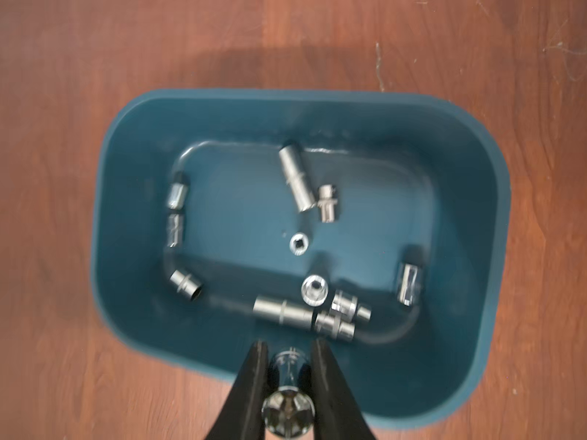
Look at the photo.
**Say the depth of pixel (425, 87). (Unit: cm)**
18.4 centimetres

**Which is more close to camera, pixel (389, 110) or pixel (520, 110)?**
pixel (389, 110)

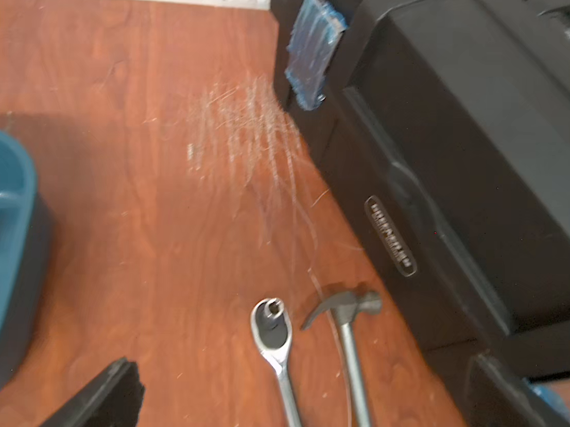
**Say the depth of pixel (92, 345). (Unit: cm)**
24.8 centimetres

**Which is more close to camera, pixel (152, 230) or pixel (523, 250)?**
pixel (523, 250)

